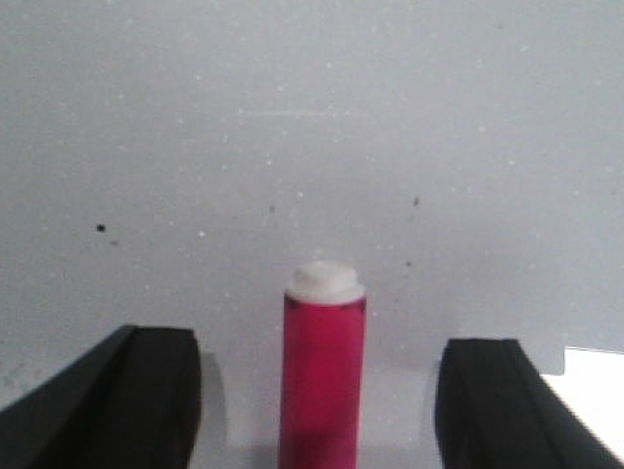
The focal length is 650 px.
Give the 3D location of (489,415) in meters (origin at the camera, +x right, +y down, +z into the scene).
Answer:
(0.025, 0.025, 0.091)

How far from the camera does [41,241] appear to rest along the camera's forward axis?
0.14m

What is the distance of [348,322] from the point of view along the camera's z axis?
0.13 meters

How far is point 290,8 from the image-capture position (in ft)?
0.42

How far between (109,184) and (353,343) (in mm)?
59

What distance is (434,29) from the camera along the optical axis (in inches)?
5.07

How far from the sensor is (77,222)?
0.13 m

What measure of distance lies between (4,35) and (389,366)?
0.334 feet

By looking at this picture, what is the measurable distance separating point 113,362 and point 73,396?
0.038 ft

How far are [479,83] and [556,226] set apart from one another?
33mm

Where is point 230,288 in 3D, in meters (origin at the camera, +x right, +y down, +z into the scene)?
(-0.017, 0.011, 0.135)

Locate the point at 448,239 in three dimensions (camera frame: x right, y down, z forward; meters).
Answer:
(0.028, 0.001, 0.133)

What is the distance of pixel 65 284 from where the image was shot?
0.14 m

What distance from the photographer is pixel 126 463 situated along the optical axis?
0.08 meters

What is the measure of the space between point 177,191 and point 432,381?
2.60 inches

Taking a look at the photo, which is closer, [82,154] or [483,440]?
[483,440]

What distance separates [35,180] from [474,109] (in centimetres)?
9.0

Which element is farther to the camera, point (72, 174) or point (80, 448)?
point (72, 174)

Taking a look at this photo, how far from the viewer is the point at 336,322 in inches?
4.97

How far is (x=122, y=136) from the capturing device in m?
0.13

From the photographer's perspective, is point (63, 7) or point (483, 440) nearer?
point (483, 440)
